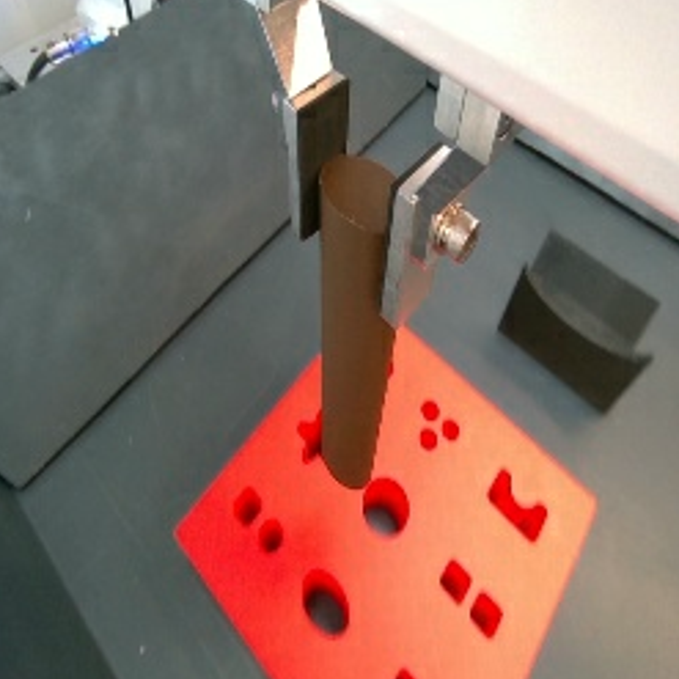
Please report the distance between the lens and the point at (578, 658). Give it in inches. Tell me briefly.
I'd estimate 13.0 inches.
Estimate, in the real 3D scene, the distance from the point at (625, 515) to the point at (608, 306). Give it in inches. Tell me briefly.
I'd say 6.6 inches.
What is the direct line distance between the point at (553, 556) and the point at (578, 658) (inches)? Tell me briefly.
Straight line: 2.8 inches.
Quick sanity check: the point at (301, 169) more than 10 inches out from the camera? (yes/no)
No.
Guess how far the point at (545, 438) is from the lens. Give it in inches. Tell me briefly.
That's 16.1 inches.
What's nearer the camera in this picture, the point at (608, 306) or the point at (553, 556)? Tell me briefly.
Going with the point at (553, 556).
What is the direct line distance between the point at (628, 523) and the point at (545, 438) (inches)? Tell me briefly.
It's about 3.2 inches.
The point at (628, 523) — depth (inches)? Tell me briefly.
I'd estimate 14.8 inches.
